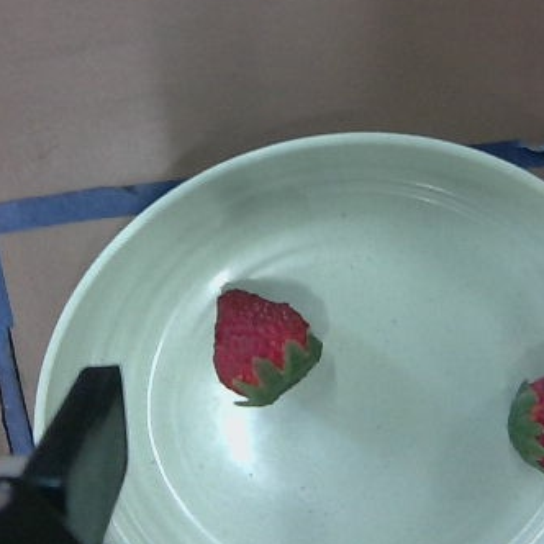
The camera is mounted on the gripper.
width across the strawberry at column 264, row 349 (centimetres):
2.9
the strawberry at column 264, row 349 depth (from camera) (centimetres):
22.0
